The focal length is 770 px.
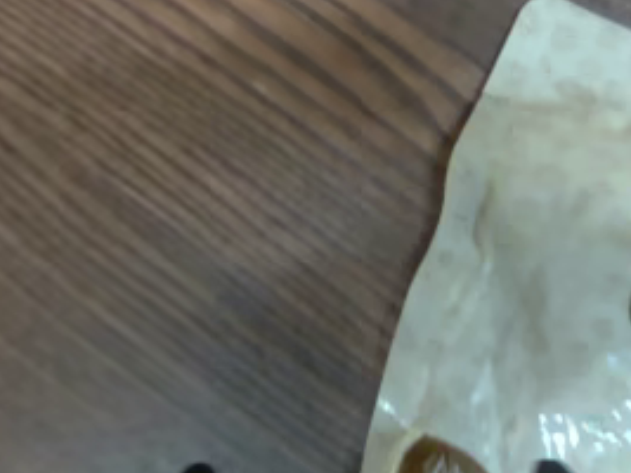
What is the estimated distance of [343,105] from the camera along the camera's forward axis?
17.8cm

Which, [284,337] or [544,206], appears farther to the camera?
[284,337]

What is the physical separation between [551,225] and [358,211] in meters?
0.047

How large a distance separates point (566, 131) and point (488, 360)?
50 mm

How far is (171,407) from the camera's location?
187mm

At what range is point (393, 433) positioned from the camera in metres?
0.170

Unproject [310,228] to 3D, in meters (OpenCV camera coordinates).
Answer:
(-0.001, -0.002, 0.180)

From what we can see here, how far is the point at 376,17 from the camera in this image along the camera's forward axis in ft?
0.577

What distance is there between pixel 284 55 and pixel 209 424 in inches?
3.52

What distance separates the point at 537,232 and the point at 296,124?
2.44 inches

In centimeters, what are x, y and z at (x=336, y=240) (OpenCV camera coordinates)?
(0.5, 0.1, 17.9)

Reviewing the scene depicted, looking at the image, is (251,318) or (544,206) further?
(251,318)

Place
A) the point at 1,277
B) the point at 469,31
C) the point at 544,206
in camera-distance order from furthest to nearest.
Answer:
the point at 1,277, the point at 469,31, the point at 544,206

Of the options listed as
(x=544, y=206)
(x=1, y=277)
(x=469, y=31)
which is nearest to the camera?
(x=544, y=206)

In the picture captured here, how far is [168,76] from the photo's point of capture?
185 mm

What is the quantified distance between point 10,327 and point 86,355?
0.021 m

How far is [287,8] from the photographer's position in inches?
7.06

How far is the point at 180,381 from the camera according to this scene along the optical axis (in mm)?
187

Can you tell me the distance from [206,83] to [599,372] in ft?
0.356

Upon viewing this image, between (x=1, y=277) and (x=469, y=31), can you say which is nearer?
(x=469, y=31)

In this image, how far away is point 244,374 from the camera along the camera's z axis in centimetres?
18.4

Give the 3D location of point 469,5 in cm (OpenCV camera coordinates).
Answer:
(3.5, -5.2, 17.2)

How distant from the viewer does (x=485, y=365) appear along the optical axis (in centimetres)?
15.6
